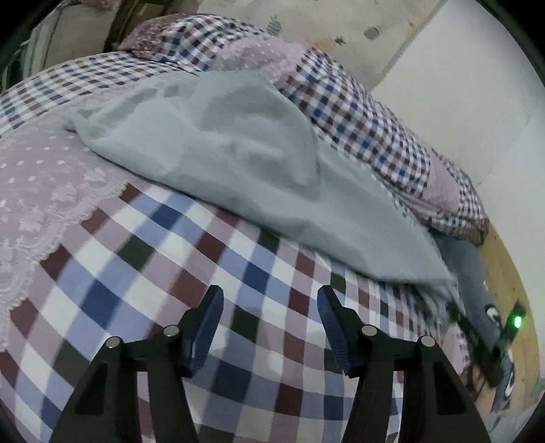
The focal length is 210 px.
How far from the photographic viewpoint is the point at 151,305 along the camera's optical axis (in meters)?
0.118

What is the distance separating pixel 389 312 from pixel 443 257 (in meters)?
0.862

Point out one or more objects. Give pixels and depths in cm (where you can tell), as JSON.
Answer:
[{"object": "grey trousers", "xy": [238, 160]}, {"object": "checked bedspread", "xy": [136, 272], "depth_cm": 12.6}]

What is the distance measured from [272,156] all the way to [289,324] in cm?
17.8

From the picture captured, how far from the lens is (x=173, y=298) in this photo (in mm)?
131

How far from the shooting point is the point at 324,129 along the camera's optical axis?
60.0 cm

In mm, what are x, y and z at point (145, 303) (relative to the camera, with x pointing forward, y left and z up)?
(117, 83, -47)

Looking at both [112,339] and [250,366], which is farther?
[250,366]

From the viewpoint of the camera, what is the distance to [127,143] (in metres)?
0.183

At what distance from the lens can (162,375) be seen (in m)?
0.050

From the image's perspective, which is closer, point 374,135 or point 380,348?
point 380,348

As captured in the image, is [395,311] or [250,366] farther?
[395,311]

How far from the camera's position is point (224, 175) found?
0.685 ft

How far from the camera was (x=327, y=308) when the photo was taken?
10.0cm

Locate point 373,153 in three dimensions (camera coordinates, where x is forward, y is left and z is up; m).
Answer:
(0.618, -0.363, 0.278)

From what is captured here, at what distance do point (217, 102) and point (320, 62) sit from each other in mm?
568

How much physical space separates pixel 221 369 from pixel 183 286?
67mm

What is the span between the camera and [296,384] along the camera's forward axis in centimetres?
13.4
